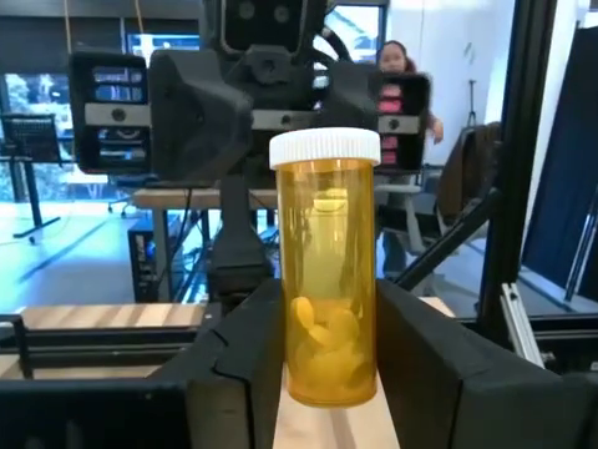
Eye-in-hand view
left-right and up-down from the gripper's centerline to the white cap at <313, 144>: Left: 4 mm, up: 42 mm.
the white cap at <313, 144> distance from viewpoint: 92 mm.
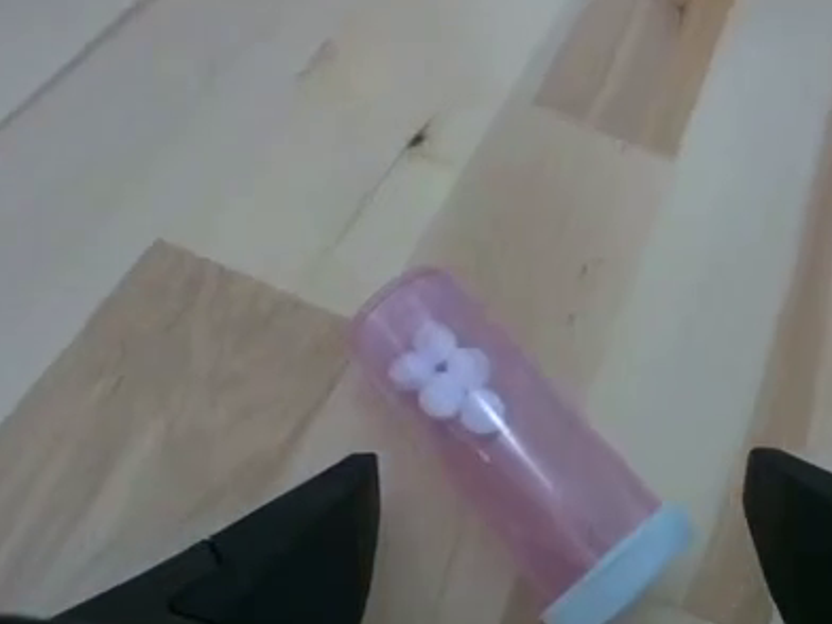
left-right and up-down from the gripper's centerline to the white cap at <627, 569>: Right: 10 mm, down: 13 mm.
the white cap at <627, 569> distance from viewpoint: 109 mm.
